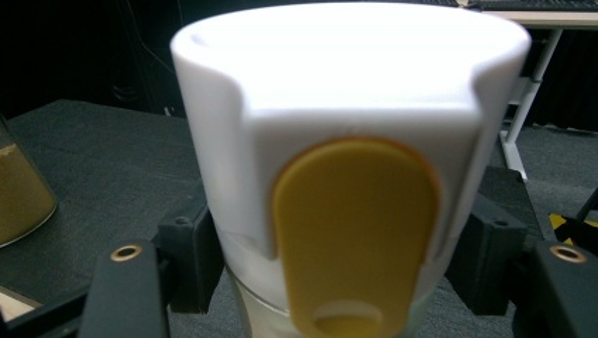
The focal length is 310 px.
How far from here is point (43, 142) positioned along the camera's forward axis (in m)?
0.290

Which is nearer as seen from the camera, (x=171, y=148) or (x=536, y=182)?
(x=171, y=148)

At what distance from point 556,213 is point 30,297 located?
1.643 metres

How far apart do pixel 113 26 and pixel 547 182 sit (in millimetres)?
2124

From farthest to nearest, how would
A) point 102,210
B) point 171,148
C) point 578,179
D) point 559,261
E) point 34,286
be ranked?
point 578,179 > point 171,148 > point 102,210 > point 34,286 > point 559,261

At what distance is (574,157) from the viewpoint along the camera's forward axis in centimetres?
158.1

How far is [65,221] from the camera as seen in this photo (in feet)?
0.660

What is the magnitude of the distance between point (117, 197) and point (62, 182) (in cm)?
5.8

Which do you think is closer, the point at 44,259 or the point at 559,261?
the point at 559,261

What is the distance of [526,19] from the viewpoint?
1.058 m

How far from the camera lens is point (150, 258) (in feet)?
0.211

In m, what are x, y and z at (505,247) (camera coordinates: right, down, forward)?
(0.046, 0.018, 0.068)

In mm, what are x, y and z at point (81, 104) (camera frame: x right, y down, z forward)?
(-256, -75, 358)

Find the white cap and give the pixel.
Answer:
(346, 106)

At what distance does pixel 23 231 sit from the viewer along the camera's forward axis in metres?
0.190

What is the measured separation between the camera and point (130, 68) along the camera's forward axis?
1478 millimetres

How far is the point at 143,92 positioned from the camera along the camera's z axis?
1.535m
